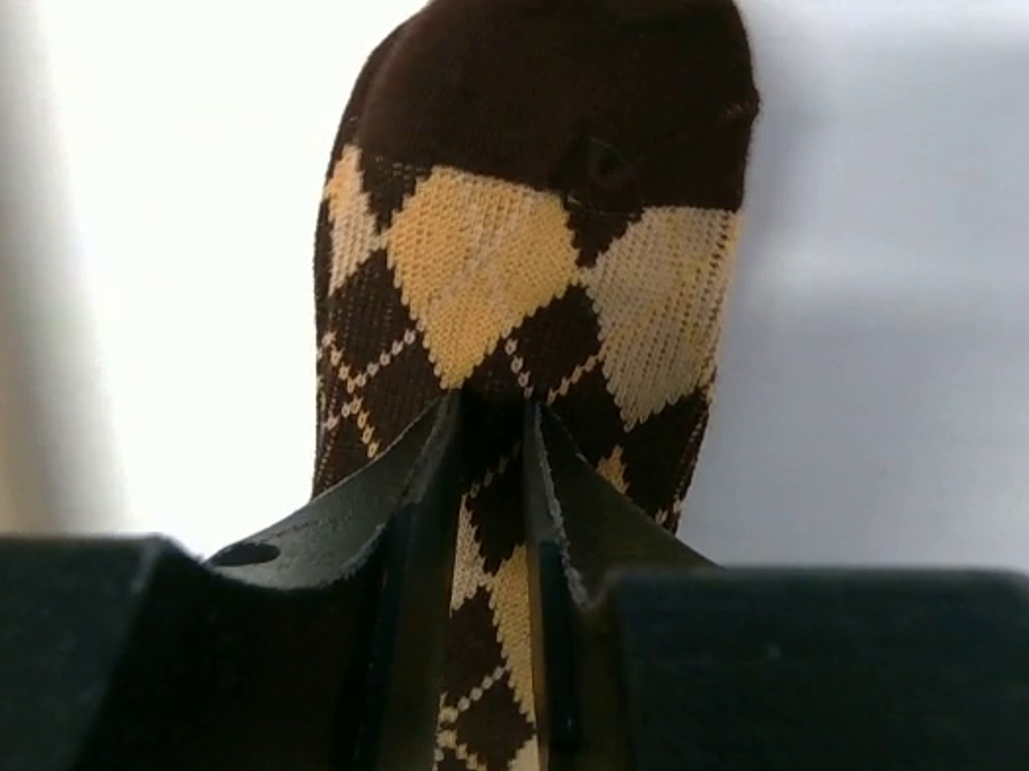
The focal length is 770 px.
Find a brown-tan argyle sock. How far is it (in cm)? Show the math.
Location: (525, 236)
Endpoints: (317, 325), (710, 391)
Span in the image = √((710 - 317)² + (391 - 325)²) = 399 px
True span ≈ 7.1 cm
Distance = focal length × true span / span in the image = 770 × 7.1 / 399 = 13.7 cm
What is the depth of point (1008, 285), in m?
0.132
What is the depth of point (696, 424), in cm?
13.9
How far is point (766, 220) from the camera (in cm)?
13.6
